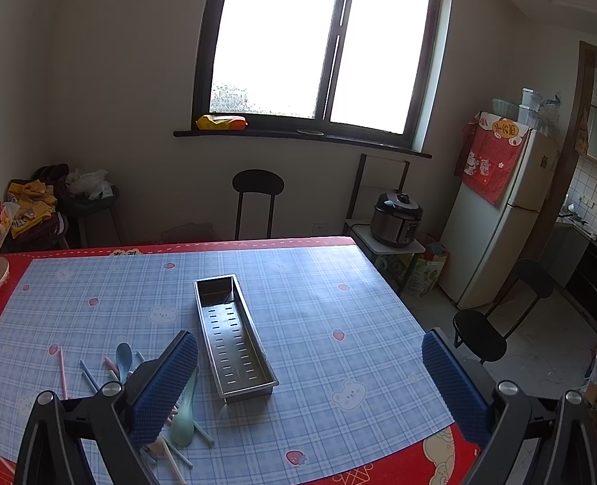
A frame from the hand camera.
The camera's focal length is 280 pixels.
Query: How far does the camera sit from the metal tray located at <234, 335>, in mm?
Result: It's about 507 millimeters away.
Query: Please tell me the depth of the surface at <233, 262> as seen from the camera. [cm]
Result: 71.2 centimeters or so.
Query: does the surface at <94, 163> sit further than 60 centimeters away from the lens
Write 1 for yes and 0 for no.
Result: 1
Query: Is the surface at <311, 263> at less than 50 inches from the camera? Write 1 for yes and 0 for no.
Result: 1
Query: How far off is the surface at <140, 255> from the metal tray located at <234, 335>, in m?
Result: Just about 0.383 meters.
